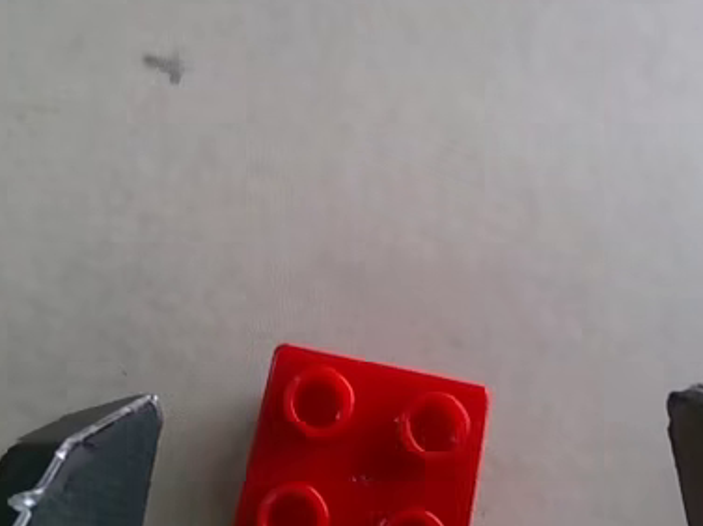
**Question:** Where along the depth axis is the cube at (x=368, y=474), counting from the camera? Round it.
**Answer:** It's about 10 cm away.

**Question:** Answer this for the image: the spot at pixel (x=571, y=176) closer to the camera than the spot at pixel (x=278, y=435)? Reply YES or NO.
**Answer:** NO

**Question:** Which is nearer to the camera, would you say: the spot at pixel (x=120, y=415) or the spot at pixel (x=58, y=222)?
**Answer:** The nearer one is the spot at pixel (x=120, y=415).

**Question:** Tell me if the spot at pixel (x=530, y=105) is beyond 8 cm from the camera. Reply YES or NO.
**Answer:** YES

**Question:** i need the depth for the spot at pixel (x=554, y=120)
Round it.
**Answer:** Depth: 16 cm.

